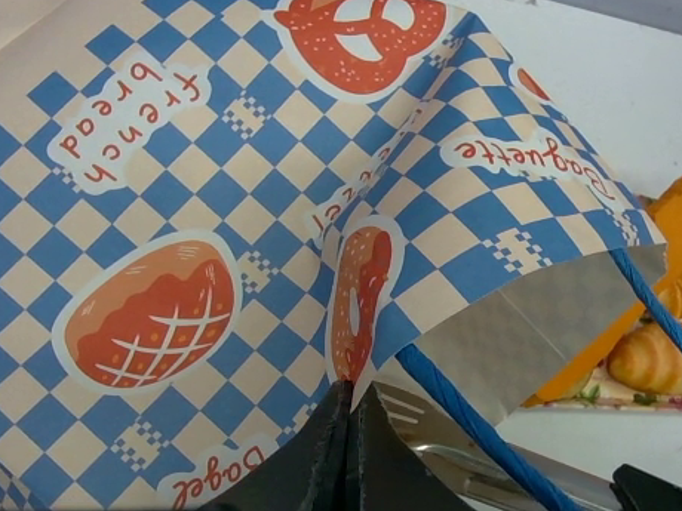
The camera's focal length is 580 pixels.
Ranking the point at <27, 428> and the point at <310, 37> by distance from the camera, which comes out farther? The point at <310, 37>
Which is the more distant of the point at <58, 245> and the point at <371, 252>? The point at <58, 245>
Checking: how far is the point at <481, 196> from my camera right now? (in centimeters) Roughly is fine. Approximately 13 centimetres
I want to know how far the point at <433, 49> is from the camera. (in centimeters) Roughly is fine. Approximately 19 centimetres
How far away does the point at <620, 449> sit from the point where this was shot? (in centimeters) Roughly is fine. Approximately 46 centimetres
